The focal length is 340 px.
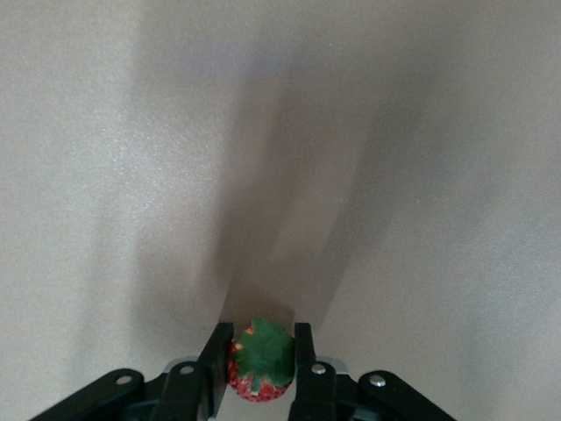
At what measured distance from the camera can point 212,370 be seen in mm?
124

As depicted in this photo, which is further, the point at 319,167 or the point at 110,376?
the point at 319,167

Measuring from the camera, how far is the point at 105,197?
0.13 meters

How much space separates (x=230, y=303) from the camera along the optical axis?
15.0cm

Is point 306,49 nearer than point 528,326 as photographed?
Yes

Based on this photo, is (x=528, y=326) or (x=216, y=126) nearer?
(x=216, y=126)

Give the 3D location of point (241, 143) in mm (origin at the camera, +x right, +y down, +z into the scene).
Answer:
(-16, -27, 131)

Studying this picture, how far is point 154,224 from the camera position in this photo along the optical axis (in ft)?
0.44

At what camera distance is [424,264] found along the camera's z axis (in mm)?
157

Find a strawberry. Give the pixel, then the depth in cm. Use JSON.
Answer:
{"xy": [260, 360], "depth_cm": 13.6}

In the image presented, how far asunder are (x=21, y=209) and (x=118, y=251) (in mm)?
38

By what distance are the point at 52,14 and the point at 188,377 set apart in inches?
5.05

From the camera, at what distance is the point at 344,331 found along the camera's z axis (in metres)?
0.16

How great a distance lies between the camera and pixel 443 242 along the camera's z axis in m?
0.15

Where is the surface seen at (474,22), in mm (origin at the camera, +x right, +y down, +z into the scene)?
(74, -74, 130)

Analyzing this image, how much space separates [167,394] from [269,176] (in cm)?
8.3

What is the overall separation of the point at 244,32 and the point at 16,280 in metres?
0.13

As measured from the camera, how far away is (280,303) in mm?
153
